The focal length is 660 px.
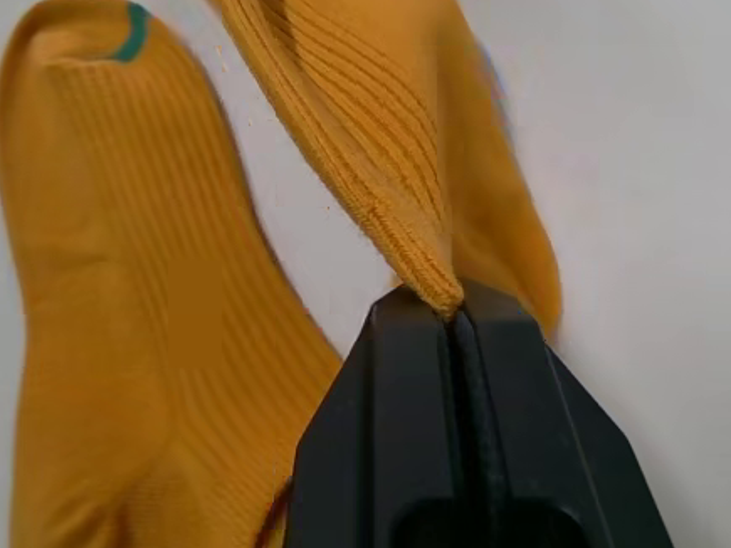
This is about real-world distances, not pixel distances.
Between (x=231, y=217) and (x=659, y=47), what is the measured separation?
0.428 feet

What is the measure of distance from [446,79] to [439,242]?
0.155ft

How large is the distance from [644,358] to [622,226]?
33mm

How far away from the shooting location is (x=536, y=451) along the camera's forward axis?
6.2 centimetres

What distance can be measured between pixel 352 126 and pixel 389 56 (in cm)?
1.7

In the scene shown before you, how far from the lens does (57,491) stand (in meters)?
0.180

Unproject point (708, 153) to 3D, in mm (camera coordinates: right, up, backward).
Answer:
(86, 30, -160)

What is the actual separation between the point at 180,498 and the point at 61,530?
3.4cm

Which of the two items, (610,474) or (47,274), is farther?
(47,274)

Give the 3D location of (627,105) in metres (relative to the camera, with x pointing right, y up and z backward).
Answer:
(0.070, 0.045, -0.170)

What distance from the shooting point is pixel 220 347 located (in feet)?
0.590

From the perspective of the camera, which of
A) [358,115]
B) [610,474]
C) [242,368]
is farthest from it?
[242,368]

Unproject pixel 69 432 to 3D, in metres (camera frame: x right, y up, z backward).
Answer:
(-0.082, -0.044, -0.186)

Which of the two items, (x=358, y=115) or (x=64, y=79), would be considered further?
(x=64, y=79)

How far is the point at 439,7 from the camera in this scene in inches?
4.87

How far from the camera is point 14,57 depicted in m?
0.235

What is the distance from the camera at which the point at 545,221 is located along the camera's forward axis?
16.8 centimetres

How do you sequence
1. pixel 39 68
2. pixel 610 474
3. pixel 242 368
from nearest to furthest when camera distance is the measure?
1. pixel 610 474
2. pixel 242 368
3. pixel 39 68

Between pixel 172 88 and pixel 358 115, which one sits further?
pixel 172 88

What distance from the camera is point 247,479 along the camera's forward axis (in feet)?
0.538

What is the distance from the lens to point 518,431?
6.3 centimetres

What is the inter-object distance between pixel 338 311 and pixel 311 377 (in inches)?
0.78

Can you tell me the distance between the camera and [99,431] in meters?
0.183
